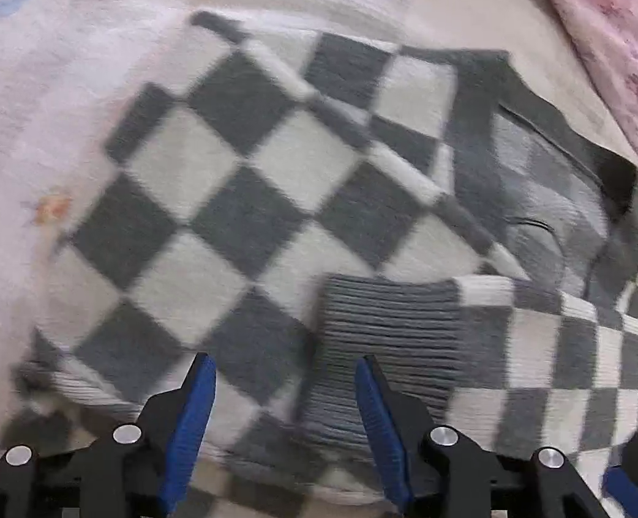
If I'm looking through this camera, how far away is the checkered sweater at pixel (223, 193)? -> Around 20.1 cm
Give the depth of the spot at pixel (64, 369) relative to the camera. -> Around 17.2 cm
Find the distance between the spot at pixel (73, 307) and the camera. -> Around 18.1 cm
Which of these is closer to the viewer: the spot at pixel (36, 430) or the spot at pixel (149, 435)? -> The spot at pixel (149, 435)
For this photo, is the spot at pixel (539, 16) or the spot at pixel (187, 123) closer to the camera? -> The spot at pixel (187, 123)
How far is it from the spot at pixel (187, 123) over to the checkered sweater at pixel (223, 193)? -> Around 4.6 cm
